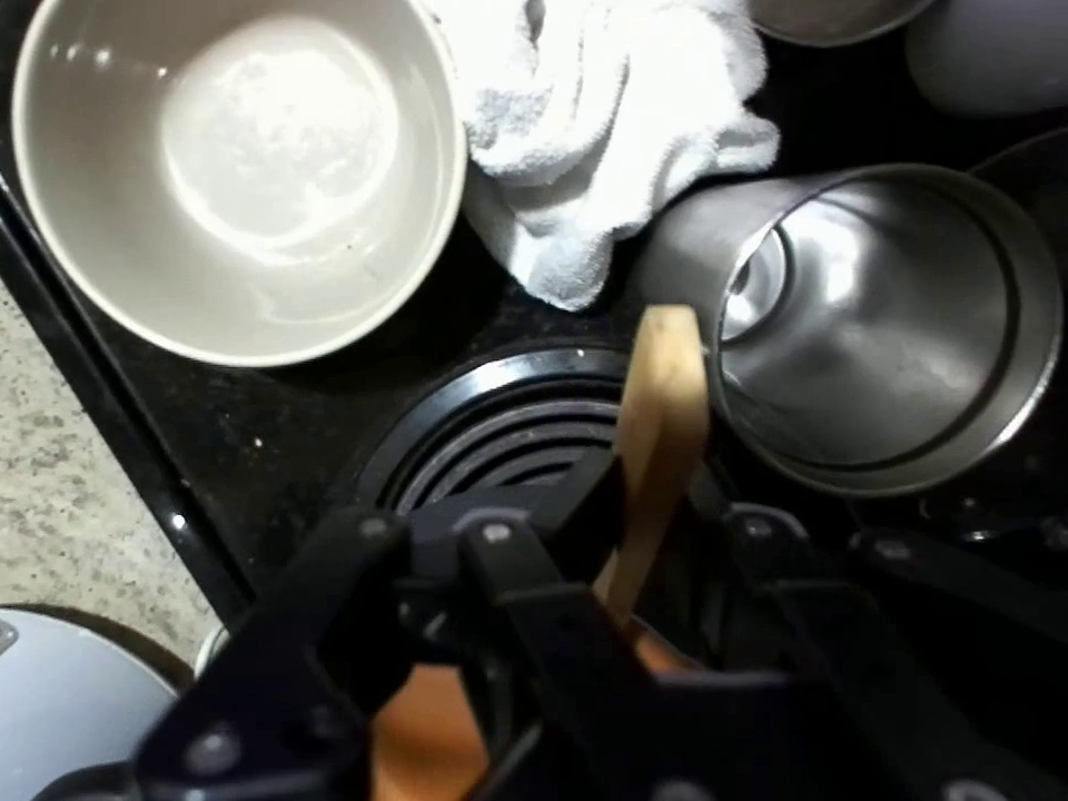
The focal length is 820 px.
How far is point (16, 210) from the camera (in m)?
0.381
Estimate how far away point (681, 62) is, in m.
0.282
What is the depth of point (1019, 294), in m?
0.201
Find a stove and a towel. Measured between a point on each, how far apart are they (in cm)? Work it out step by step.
Stove: at (462, 404), depth ≈ 39.3 cm
Towel: at (605, 85), depth ≈ 27.4 cm
Gap in the image plane ≈ 11.9 cm
Depth gap = 39.3 - 27.4 = 11.9 cm
Total distance = √(gap in the image plane² + depth gap²) = √(11.9² + 11.9²) = 16.8 cm
